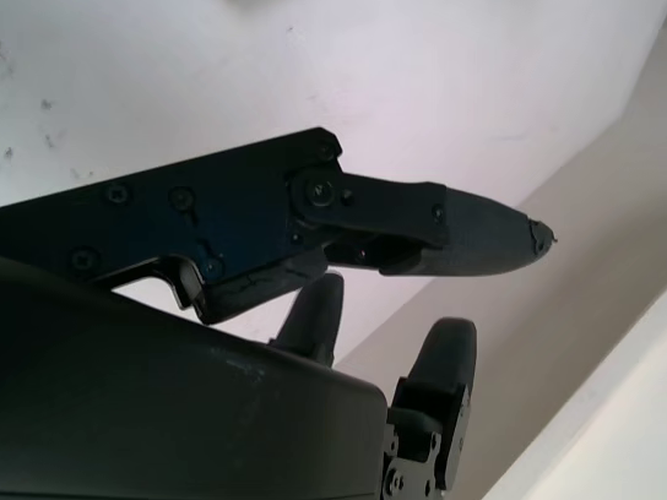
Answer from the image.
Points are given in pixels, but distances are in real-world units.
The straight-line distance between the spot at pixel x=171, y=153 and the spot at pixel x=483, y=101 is 34.9 cm.
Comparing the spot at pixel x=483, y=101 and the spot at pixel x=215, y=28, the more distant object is the spot at pixel x=483, y=101.
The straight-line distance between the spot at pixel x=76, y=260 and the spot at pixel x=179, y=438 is 3.1 cm.
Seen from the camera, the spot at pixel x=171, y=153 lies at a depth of 30.5 cm.
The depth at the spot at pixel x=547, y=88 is 60.2 cm.
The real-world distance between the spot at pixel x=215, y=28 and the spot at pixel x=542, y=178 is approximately 67.1 cm.
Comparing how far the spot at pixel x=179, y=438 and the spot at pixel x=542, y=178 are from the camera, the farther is the spot at pixel x=542, y=178.
